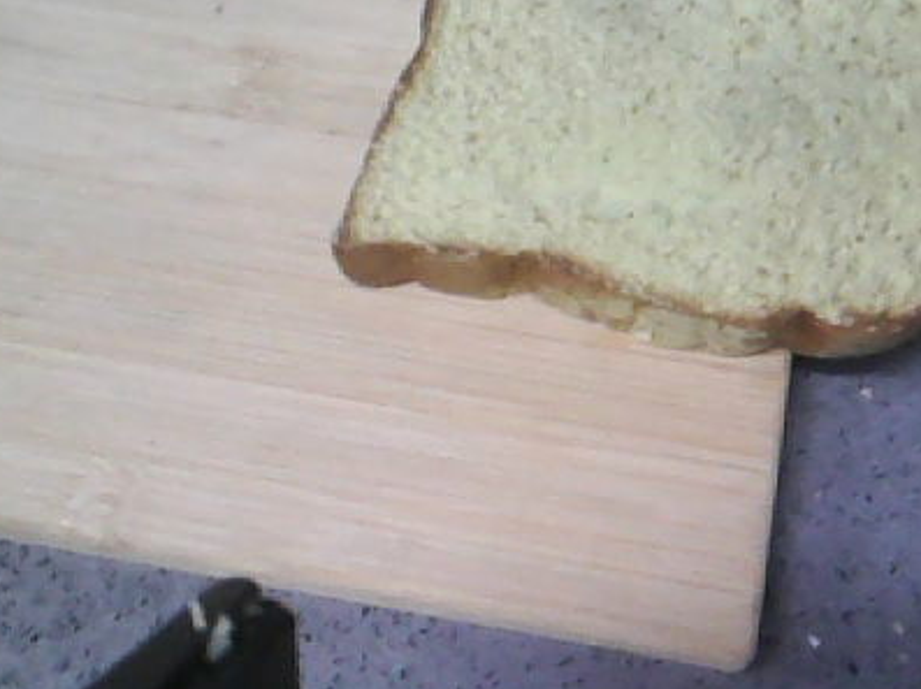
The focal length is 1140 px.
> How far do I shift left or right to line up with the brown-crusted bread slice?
Roughly 2.3 cm to the right for the brown-crusted bread slice.
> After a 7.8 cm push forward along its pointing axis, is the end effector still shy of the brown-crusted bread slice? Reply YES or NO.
YES
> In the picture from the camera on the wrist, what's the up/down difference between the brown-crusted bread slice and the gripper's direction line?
I'd say 2.3 cm up.
